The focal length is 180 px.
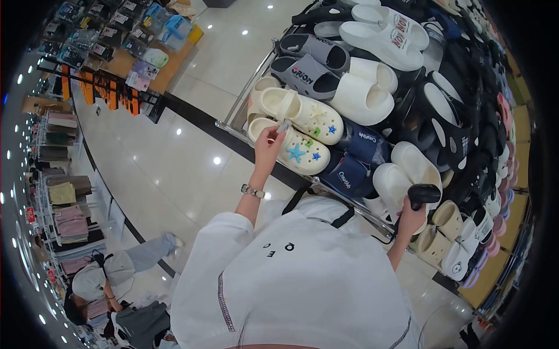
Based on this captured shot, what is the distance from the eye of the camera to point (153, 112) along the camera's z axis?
161.6cm

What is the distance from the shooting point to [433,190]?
0.29 meters

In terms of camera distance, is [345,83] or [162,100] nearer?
[345,83]

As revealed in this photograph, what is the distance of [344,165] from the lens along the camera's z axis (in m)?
0.45

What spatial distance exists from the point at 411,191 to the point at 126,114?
2585mm

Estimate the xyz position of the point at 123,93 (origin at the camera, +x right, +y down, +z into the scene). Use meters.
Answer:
(-1.490, -0.846, 1.233)

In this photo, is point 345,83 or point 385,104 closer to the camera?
point 385,104

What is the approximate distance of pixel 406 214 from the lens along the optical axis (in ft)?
1.07

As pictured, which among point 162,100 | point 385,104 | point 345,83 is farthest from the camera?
point 162,100

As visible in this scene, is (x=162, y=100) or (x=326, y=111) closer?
(x=326, y=111)

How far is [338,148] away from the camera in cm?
48.7

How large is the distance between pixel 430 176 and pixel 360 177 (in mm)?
238

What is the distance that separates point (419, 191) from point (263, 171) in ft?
1.27

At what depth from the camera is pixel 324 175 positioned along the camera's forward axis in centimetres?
51.1

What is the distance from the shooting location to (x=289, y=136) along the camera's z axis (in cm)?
44.6

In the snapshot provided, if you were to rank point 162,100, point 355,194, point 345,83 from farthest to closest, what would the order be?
1. point 162,100
2. point 355,194
3. point 345,83

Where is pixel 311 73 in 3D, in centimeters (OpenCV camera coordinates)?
(11.9, -28.8, 43.6)

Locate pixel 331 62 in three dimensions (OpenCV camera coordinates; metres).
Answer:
(0.188, -0.341, 0.438)

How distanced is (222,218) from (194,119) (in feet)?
4.75

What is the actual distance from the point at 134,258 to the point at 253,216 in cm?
137.8

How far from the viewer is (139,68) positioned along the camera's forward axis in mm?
998

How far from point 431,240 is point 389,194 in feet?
0.84

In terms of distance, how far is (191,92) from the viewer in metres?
1.54
